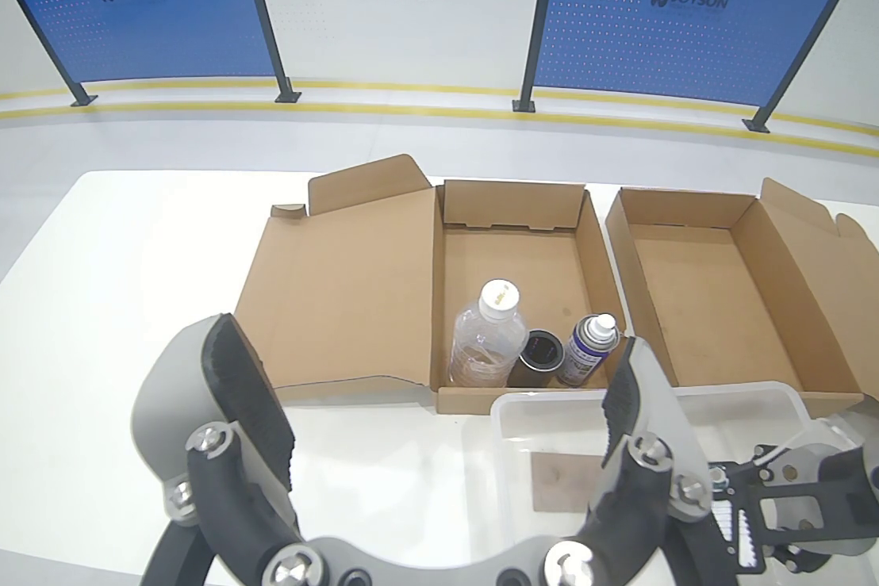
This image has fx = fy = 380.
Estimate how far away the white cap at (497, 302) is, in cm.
29.9
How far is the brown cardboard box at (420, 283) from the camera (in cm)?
50.8
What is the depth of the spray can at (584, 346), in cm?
38.0
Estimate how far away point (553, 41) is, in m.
2.013
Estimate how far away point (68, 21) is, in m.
2.018
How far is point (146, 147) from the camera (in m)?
2.132
